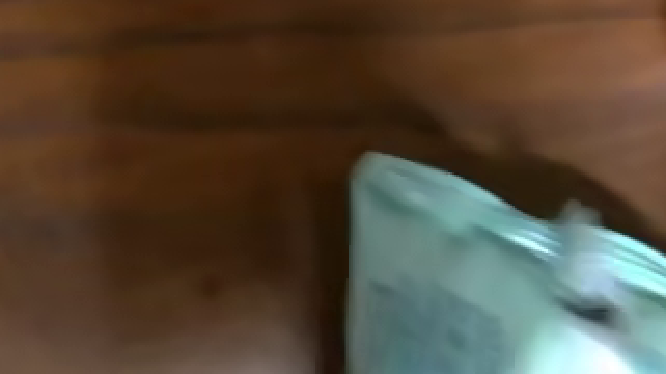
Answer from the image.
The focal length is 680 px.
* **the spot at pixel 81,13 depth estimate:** 13.1 cm
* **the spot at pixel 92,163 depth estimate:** 13.2 cm
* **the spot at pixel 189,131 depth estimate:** 13.3 cm
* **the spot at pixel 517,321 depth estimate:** 10.4 cm
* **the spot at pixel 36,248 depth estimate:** 13.1 cm
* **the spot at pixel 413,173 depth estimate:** 11.4 cm
